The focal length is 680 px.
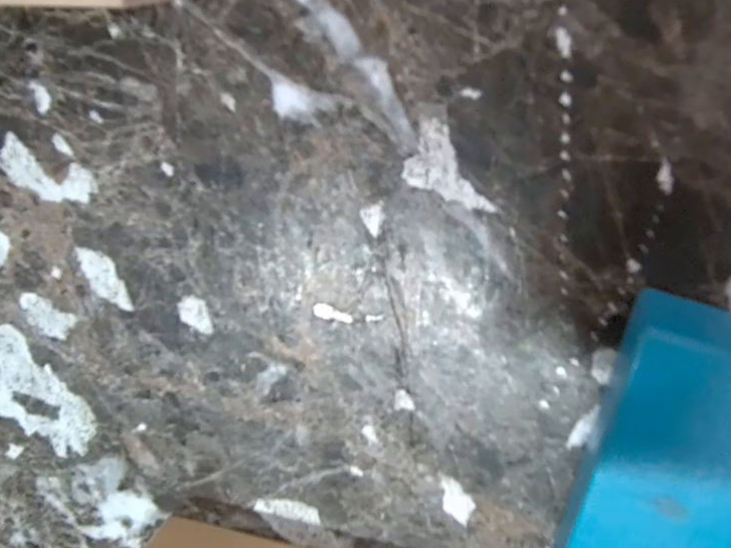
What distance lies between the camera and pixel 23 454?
0.185 meters

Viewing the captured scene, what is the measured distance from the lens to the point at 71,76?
0.135 metres

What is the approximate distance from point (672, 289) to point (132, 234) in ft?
0.344

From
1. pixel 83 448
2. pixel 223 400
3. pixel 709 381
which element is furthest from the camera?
pixel 83 448

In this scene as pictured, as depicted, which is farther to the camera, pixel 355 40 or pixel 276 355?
pixel 276 355

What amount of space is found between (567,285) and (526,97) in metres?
0.032

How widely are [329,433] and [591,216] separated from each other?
0.072 meters

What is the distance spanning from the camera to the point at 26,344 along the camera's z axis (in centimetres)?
16.8

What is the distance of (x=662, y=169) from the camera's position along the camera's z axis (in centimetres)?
10.2

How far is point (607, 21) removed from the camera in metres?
0.097

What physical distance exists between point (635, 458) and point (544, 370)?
0.075 feet

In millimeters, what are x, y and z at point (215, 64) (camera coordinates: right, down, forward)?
(-25, -35, 123)

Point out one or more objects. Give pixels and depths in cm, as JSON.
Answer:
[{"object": "teal rectangular block", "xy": [691, 468], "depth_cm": 10.5}]

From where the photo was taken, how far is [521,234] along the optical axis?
0.378 ft

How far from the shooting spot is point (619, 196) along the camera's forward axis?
10.6 centimetres

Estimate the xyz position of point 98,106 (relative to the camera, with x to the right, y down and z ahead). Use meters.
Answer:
(-0.049, -0.030, 0.135)

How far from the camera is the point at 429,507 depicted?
0.481 ft

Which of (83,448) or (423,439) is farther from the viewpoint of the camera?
(83,448)
